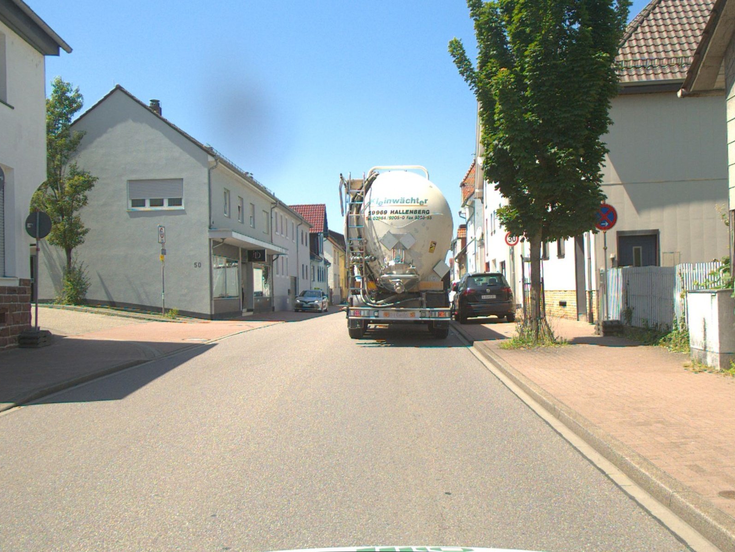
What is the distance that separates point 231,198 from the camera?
36139 millimetres

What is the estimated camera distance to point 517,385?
10312 millimetres

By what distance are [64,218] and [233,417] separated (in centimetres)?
2531

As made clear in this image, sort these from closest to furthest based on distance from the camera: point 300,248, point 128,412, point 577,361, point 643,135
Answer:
point 128,412 → point 577,361 → point 643,135 → point 300,248

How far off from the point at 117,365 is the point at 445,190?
776 cm

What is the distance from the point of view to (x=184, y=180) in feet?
105

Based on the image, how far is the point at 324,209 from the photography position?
75.0 m

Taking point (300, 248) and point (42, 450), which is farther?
point (300, 248)

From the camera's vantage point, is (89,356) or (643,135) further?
(643,135)

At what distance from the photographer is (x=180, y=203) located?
32.5 meters

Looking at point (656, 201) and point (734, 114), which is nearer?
point (734, 114)

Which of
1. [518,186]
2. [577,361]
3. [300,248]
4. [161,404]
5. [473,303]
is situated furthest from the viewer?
[300,248]

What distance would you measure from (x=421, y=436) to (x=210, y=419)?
2552mm

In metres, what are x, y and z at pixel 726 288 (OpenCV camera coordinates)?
(4.92, 0.16, 10.11)

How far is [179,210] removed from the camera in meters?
31.9

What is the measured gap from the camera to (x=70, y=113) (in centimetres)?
3061

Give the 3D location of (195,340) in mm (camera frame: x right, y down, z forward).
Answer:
(-4641, 1667, 20118)

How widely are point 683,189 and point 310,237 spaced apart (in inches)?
2130

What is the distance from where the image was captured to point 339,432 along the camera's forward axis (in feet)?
23.8

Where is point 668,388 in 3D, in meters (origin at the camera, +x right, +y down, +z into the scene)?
(3.63, 1.29, 8.92)

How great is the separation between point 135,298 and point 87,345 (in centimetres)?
1447

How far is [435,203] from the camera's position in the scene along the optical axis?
16.2 m

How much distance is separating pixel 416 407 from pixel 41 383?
19.9ft
